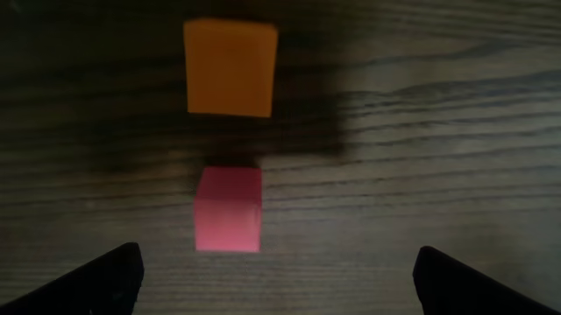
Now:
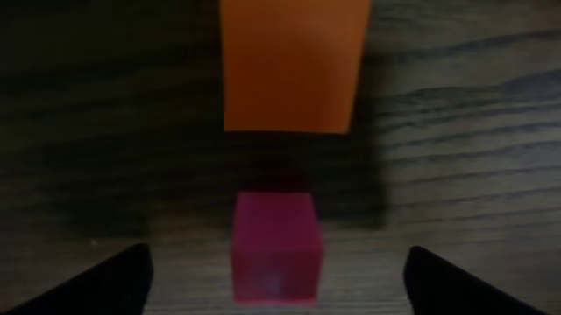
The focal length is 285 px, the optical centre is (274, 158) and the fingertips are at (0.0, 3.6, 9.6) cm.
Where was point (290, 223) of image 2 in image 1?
[240, 187]
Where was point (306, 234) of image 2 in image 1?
[251, 193]
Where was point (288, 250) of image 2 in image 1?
[235, 203]
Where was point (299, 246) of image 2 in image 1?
[244, 201]
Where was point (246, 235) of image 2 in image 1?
[206, 194]
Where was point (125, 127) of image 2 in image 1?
[121, 111]
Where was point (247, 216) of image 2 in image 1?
[209, 182]
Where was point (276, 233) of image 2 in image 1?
[228, 193]
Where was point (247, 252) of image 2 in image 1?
[206, 205]
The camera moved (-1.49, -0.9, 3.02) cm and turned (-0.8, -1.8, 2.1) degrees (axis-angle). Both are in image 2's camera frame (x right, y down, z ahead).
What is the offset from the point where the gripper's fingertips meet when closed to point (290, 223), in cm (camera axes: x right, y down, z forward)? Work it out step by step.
In image 1: (240, 187)
Lens distortion: small
Without the rotation = (240, 187) rotated by (0.8, 1.8, -2.1) degrees = (250, 184)
Shift in x = 250 − 290 = -40 px
Pixels from centre = 250 − 274 = -24 px
Depth = (focal length × move right − pixels from centre × move ahead) ÷ shift = (285 × (-1.49) − (-24) × 3.02) ÷ (-40) = (-424.65 − (-72.48)) ÷ (-40) = -352.17 ÷ (-40) = 8.8 cm
Right of the camera = (x − centre x) × depth ÷ focal length = (290 − 274) × 8.8 ÷ 285 = 0.5 cm
Down from the camera = (y − centre y) × depth ÷ focal length = (223 − 158) × 8.8 ÷ 285 = 2.0 cm
Offset = (right, down, depth) − fingertips = (0.5, 2.0, 8.8) − (0.0, 3.6, 9.6) = (0.5, -1.6, -0.8) cm
Between the fingers? maybe
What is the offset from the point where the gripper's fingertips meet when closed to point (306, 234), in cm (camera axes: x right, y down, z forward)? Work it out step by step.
In image 1: (251, 193)
Lens distortion: small
Without the rotation = (251, 193) rotated by (0.8, 1.8, -2.1) degrees = (261, 190)
Shift in x = 261 − 306 = -45 px
Pixels from centre = 261 − 274 = -13 px
Depth = (focal length × move right − pixels from centre × move ahead) ÷ shift = (285 × (-1.49) − (-13) × 3.02) ÷ (-45) = (-424.65 − (-39.26)) ÷ (-45) = -385.39 ÷ (-45) = 8.6 cm
Right of the camera = (x − centre x) × depth ÷ focal length = (306 − 274) × 8.6 ÷ 285 = 1.0 cm
Down from the camera = (y − centre y) × depth ÷ focal length = (234 − 158) × 8.6 ÷ 285 = 2.3 cm
Offset = (right, down, depth) − fingertips = (1.0, 2.3, 8.6) − (0.0, 3.6, 9.6) = (1.0, -1.3, -1.0) cm
Between the fingers? maybe
